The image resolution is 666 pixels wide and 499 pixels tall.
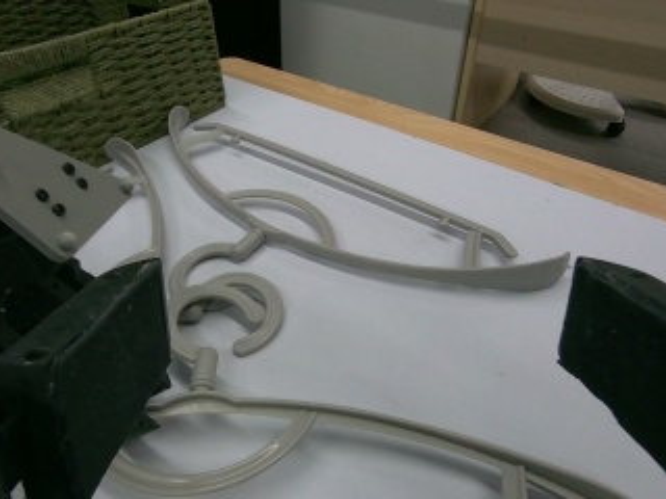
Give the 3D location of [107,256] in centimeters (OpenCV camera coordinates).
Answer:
(-17.6, 0.6, 34.8)

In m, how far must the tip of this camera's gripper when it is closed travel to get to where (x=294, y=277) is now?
0.221

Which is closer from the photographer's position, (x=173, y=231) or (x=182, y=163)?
(x=173, y=231)

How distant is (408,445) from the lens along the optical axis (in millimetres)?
238

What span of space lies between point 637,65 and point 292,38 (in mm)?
1082

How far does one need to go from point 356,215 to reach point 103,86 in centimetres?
26.9

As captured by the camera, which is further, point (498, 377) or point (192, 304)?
point (192, 304)

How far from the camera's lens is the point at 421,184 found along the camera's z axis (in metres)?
0.417

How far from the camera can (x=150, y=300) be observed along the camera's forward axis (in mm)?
83

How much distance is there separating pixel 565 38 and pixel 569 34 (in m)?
0.013

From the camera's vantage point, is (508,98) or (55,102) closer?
(55,102)

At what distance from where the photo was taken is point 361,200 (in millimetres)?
400

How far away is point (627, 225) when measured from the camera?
1.219ft

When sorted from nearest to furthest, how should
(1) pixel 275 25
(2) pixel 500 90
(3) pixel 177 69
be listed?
(3) pixel 177 69
(1) pixel 275 25
(2) pixel 500 90

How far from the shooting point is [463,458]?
233 millimetres

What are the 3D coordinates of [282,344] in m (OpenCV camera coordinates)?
(-0.033, 0.060, 0.287)

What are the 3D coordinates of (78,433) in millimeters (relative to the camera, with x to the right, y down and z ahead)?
(-35, 25, 61)

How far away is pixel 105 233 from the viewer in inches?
14.53

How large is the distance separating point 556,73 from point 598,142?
45.2 centimetres

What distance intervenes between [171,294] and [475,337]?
0.682ft

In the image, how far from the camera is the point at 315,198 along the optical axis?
15.84 inches

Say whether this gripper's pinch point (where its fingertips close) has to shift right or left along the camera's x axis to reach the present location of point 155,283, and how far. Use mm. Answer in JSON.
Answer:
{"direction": "left", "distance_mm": 40}

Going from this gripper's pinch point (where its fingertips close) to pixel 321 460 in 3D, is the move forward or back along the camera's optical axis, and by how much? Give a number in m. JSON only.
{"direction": "forward", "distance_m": 0.120}

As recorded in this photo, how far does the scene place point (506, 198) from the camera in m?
0.400

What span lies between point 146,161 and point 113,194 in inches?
11.33

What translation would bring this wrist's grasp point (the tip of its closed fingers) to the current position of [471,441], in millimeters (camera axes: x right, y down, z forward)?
(62, 89, 113)

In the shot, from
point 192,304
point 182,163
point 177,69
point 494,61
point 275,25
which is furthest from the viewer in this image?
point 275,25
